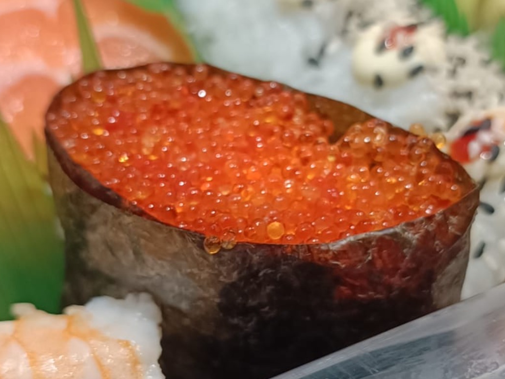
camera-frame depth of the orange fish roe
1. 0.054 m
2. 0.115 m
2
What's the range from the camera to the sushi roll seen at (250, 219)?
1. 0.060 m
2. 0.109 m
2
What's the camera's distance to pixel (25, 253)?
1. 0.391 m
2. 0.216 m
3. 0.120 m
3
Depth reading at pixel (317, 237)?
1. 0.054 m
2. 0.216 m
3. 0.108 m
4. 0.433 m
3
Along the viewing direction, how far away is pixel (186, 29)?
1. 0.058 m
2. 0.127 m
2
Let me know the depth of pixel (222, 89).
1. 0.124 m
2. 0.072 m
1
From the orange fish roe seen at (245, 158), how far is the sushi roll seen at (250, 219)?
0.010 m
